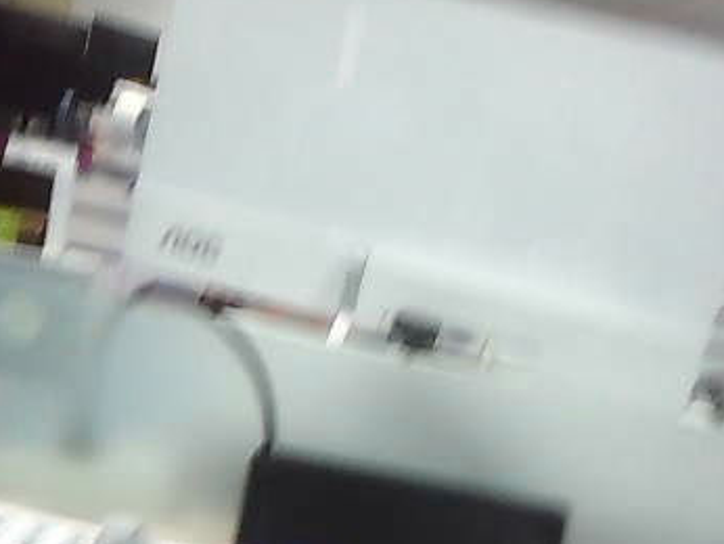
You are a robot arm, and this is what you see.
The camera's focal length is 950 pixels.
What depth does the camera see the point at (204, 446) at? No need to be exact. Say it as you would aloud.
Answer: six hundred eighty-three millimetres
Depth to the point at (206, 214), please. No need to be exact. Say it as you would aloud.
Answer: eight hundred seventy-nine millimetres
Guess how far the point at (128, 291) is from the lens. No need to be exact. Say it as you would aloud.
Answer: six hundred fifty-seven millimetres
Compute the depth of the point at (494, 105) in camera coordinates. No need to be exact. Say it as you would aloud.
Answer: eight hundred forty millimetres
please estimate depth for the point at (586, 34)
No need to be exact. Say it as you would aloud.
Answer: eight hundred twenty-nine millimetres
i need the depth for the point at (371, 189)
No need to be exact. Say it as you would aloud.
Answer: eight hundred fifty-six millimetres
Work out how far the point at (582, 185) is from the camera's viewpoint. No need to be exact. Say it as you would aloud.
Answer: eight hundred thirty-three millimetres
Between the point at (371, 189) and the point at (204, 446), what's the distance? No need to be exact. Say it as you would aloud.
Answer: two hundred ninety-three millimetres
